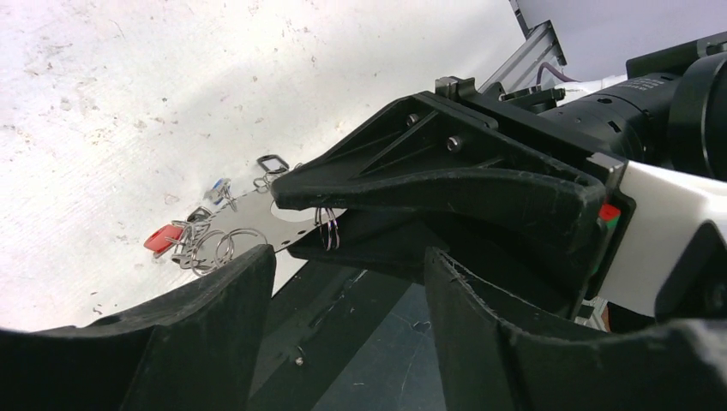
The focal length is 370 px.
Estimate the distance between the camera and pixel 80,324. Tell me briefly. About 32 centimetres.
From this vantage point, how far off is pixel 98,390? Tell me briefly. Around 6 centimetres.
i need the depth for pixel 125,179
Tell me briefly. 33 centimetres.
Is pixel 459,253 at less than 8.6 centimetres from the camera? no
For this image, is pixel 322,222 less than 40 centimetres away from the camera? yes
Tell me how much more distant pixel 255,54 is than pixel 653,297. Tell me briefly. 28 centimetres, approximately.
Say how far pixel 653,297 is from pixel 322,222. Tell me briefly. Approximately 12 centimetres.
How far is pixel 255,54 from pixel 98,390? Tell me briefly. About 40 centimetres, straight-line.
